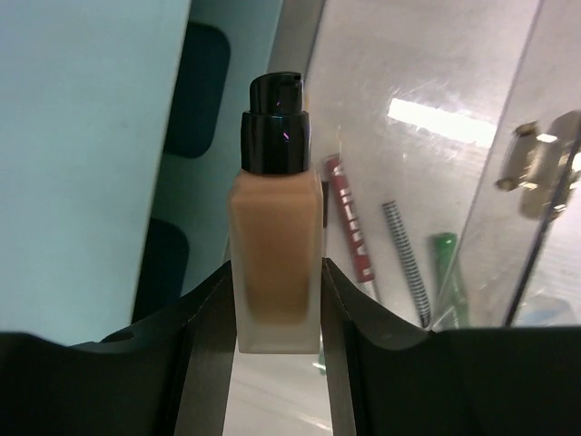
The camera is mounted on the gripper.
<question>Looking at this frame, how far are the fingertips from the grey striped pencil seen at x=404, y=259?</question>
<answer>0.136 m.</answer>
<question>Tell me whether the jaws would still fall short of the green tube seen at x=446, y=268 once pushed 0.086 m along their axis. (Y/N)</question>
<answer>N.</answer>
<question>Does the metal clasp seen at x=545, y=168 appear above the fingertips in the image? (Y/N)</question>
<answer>Y.</answer>
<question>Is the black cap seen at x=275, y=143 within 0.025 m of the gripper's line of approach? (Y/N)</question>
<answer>N.</answer>
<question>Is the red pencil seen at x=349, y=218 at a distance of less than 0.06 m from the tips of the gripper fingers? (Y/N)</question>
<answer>N.</answer>
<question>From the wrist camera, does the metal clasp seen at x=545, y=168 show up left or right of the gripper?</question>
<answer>Right.</answer>
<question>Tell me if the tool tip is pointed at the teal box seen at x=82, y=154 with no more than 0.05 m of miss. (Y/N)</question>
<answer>N.</answer>
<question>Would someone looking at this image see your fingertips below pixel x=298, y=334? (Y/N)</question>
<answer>N.</answer>
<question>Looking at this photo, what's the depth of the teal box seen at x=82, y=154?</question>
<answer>0.131 m.</answer>
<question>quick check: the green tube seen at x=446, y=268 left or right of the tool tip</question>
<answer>Right.</answer>
